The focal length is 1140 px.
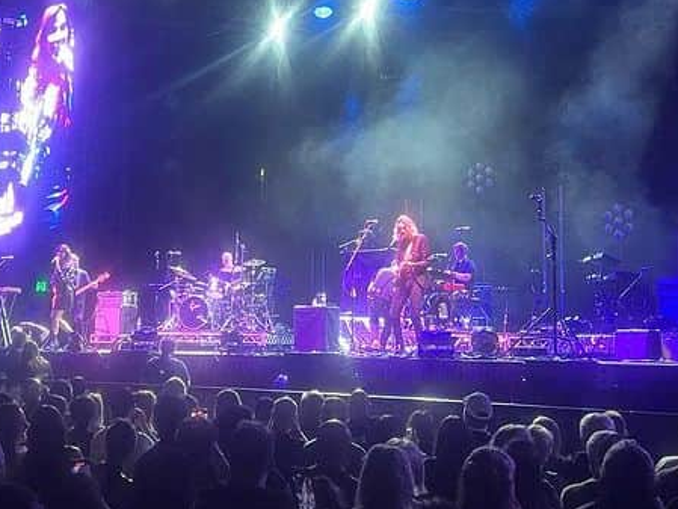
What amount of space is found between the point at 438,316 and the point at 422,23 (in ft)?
22.3

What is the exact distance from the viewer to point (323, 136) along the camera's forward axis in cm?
2328

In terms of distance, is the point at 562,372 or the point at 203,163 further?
the point at 203,163

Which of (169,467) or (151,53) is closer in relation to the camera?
(169,467)

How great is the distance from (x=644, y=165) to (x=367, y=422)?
44.4 ft

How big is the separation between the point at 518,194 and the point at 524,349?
6114 millimetres

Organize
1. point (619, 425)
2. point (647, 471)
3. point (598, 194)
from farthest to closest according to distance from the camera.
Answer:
point (598, 194)
point (619, 425)
point (647, 471)

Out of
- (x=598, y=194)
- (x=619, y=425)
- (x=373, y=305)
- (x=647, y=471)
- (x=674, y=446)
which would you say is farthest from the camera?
(x=598, y=194)

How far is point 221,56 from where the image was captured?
76.7 feet

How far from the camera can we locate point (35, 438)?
502 centimetres

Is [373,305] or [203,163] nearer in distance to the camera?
[373,305]

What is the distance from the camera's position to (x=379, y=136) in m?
22.8

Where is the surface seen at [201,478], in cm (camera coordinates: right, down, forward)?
(-55, 89, 461)

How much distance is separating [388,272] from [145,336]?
5.13 meters

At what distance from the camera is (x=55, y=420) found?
5.05 meters

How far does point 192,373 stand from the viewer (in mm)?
15396

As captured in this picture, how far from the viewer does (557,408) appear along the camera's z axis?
1231 centimetres

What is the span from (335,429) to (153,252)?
1812 centimetres

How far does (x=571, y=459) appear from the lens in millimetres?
7170

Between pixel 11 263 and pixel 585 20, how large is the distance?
38.9ft

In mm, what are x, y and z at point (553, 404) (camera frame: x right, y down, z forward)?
(2255, 1567, 12412)

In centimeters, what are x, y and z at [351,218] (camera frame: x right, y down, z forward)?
(23, -75, 2328)

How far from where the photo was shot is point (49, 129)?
21.5m
